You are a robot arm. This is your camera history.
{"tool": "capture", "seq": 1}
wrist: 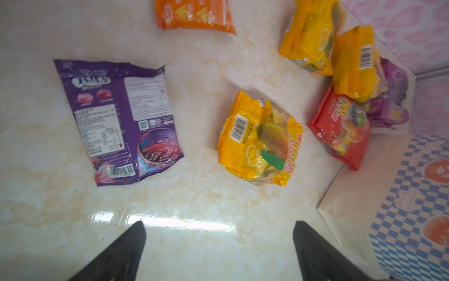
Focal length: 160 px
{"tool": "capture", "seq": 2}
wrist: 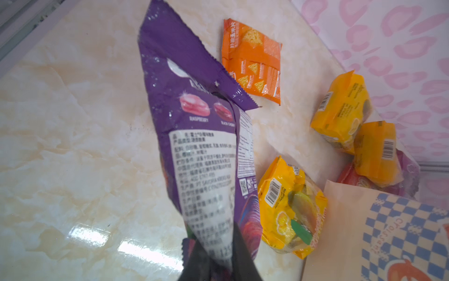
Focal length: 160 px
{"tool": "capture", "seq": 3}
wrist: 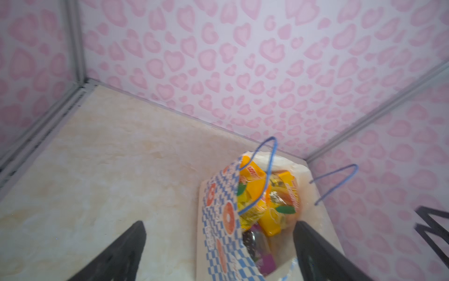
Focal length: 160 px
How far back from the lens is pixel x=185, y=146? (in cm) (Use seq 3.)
60.3
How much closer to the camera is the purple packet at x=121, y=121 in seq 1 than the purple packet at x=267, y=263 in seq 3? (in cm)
10.8
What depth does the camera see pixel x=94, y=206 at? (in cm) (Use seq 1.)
23.0
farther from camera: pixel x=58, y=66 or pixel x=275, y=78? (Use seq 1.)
pixel x=275, y=78
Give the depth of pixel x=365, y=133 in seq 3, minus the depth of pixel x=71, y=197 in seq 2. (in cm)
57.3
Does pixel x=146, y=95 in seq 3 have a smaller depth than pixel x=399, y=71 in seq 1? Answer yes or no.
no
